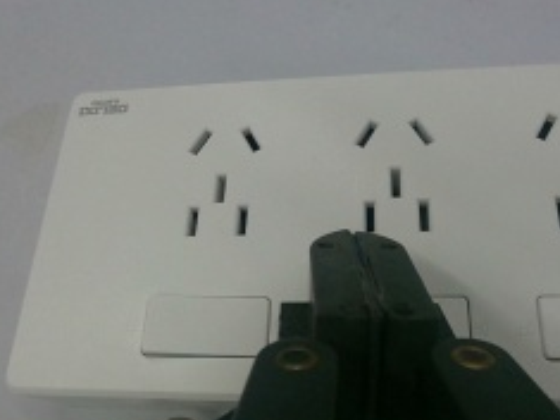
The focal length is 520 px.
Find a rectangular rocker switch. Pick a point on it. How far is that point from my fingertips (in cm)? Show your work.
Where the fingertips would meet: pixel (347, 275), depth ≈ 11.2 cm
Rectangular rocker switch: pixel (206, 325), depth ≈ 11.9 cm
Ahead = object depth − fingertip depth = 11.9 − 11.2 = 0.7 cm
Right of the fingertips ≈ -3.2 cm
Down from the fingertips ≈ 1.2 cm
Total distance = √(ahead² + right² + down²) = √(0.7² + (-3.2)² + 1.2²) = 3.5 cm
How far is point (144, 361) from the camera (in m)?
0.12
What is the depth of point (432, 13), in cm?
17.6
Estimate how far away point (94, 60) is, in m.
0.19
